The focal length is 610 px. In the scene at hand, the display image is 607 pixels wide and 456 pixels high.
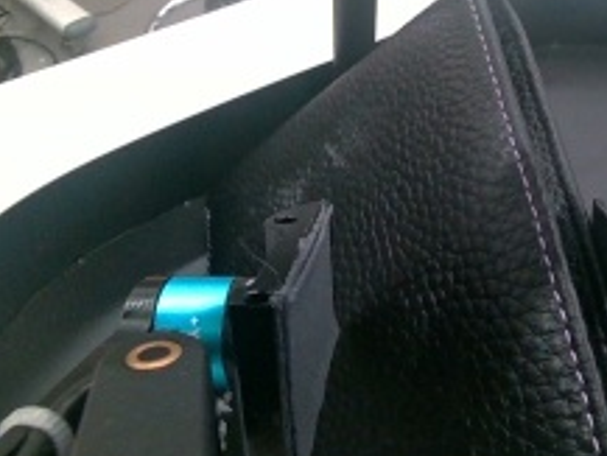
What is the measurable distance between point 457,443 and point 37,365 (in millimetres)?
118

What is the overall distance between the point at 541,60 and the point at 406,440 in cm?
18.6

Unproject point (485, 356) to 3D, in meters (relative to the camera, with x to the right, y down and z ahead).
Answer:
(0.027, 0.019, 0.085)

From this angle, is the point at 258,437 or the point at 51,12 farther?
the point at 51,12

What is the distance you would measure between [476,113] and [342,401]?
0.05m

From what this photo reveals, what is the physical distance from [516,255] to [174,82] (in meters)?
0.20

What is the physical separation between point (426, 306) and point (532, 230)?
0.02 metres

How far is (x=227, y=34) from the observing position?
0.923 feet

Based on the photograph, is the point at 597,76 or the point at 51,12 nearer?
the point at 597,76

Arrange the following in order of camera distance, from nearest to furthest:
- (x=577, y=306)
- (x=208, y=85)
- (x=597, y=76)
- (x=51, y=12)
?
(x=577, y=306) < (x=597, y=76) < (x=208, y=85) < (x=51, y=12)

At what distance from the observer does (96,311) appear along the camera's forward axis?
0.567ft

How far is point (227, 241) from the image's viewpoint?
0.554 ft

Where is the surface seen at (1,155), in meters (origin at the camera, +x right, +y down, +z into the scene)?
(-0.106, -0.026, 0.239)

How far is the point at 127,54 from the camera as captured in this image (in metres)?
0.28

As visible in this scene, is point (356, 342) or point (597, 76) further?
point (597, 76)

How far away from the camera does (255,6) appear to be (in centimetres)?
29.4

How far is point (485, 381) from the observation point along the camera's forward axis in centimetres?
8.4

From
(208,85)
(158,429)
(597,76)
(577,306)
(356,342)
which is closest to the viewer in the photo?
(158,429)

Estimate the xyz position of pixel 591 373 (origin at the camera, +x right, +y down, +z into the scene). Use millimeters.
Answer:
(38, 19, 75)

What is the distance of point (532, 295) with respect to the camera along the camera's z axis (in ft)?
0.27

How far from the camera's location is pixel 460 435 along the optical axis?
0.08 meters

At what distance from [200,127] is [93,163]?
1.15 inches

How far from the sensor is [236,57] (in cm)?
27.0
